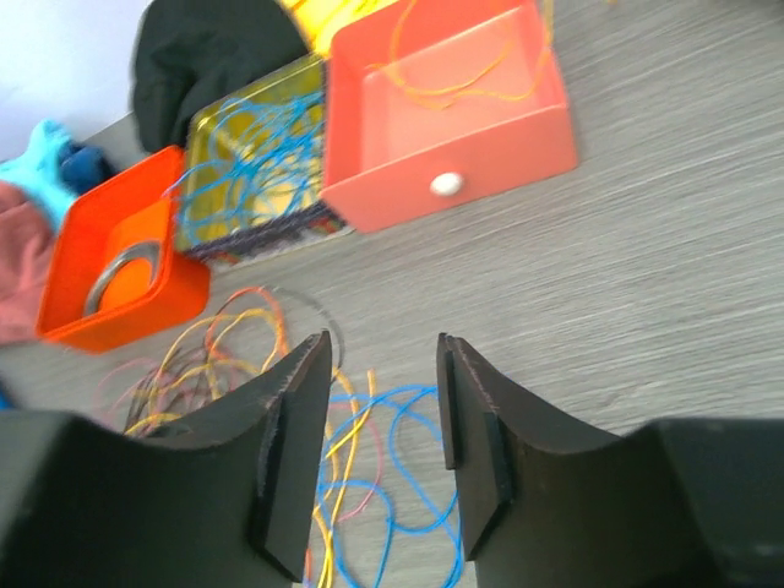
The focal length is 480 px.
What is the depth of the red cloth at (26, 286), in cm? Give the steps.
Physical span ~ 16.8 cm
Edge pixels: (26, 200), (26, 339)
Span in the image = 339 - 200 = 139 px
Depth = focal length * physical span / span in the image = 480 * 16.8 / 139 = 58.0 cm
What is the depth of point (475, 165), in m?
0.342
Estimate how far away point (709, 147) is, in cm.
31.2
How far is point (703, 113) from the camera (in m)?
0.322
